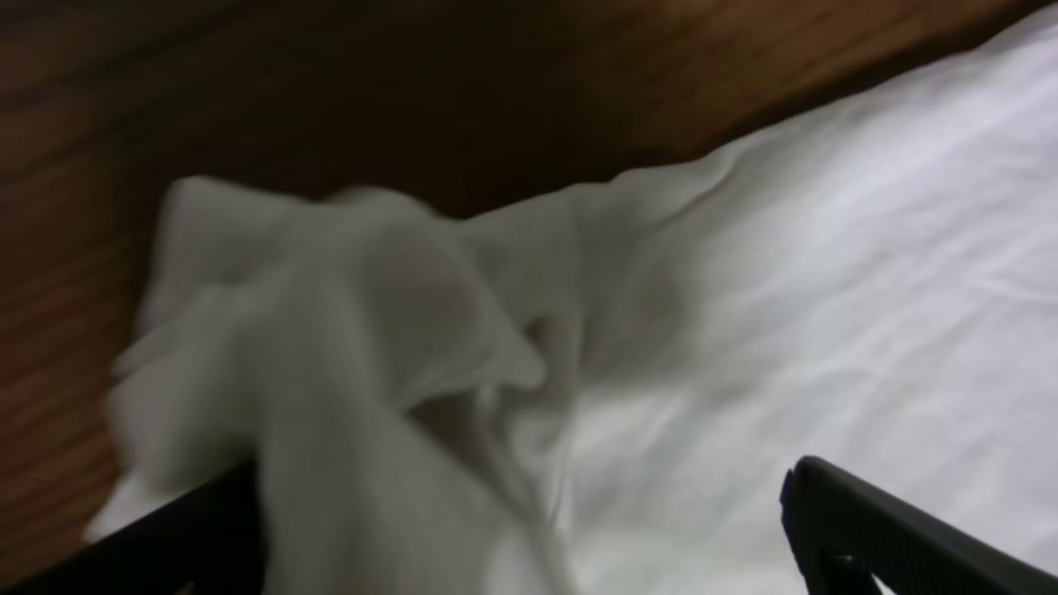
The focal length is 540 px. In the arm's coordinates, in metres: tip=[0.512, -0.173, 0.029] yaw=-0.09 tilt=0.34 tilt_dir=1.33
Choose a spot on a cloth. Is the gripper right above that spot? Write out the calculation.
Cloth: at (748, 308)
Going straight down, the gripper lands at: (522, 435)
Gap right in the picture ~ 0.052 m
Gap up in the picture ~ 0.029 m
Picture right, in the arm's axes = (cos(yaw), sin(yaw)) = (cos(-0.09), sin(-0.09)) = (0.996, -0.090)
Picture up, in the arm's axes = (-sin(yaw), cos(yaw)) = (0.090, 0.996)
Move = gap right * picture right + gap up * picture up = 0.052 * (0.996, -0.090) + 0.029 * (0.090, 0.996) = (0.054, 0.024) m
Target = tip + move = (0.512, -0.173) + (0.054, 0.024) = (0.566, -0.149) m
Distance to move = sqrt(0.054**2 + 0.024**2) = 0.059 m
Lined up (within 0.02 m)? 0.059 >= 0.02, so no
